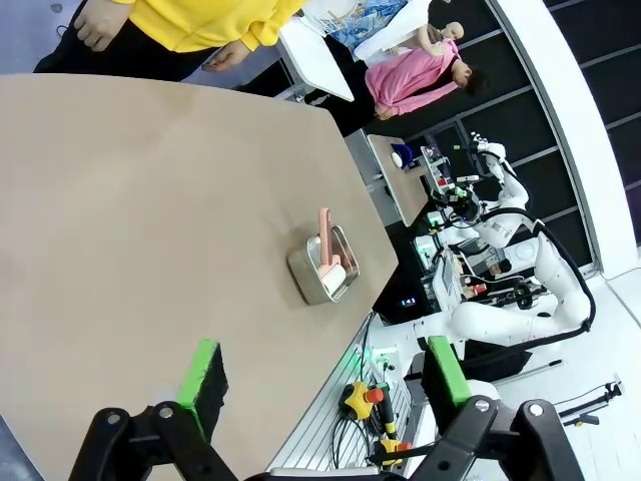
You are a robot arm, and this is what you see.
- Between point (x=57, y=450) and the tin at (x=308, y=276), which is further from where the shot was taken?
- The tin at (x=308, y=276), it's more distant.
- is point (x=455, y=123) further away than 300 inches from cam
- No.
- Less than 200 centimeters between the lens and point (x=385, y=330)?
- Yes.
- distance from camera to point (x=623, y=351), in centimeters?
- Roughly 228.1 centimeters from the viewpoint.
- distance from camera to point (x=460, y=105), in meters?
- I'd say 4.251 meters.
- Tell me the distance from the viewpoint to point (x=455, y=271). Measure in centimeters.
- Its depth is about 278.0 centimeters.
